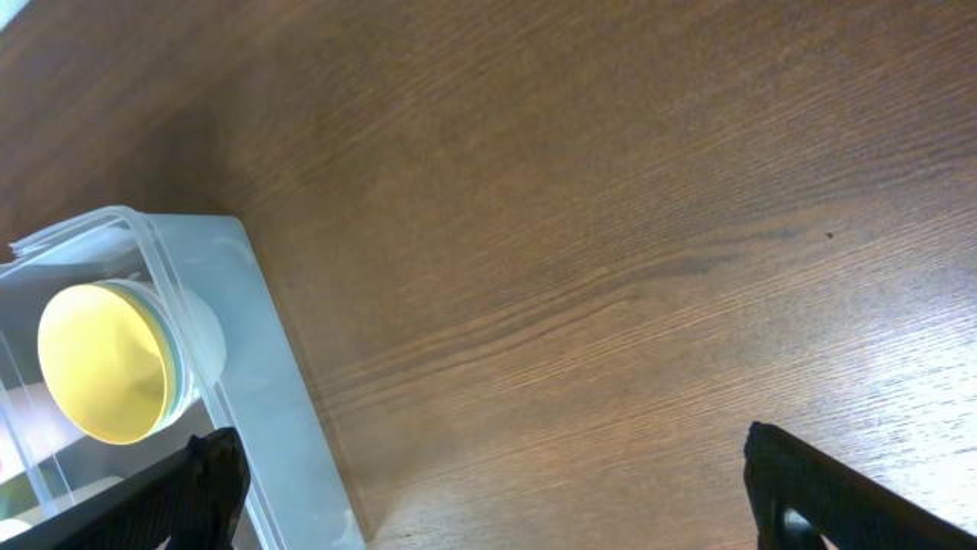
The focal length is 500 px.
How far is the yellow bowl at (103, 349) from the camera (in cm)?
35.4
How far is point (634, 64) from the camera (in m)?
0.291
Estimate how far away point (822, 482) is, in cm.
7.3
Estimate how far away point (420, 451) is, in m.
0.374
